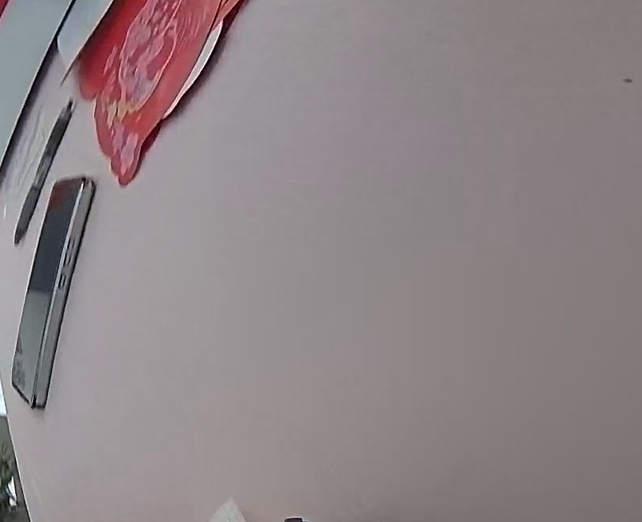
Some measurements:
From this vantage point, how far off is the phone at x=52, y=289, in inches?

It's about 14.9 in away.

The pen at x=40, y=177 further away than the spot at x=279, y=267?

Yes.

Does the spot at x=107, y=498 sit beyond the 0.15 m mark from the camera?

Yes.

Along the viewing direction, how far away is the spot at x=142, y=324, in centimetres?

Looks like 28.7 cm.

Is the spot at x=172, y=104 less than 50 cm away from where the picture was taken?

Yes.

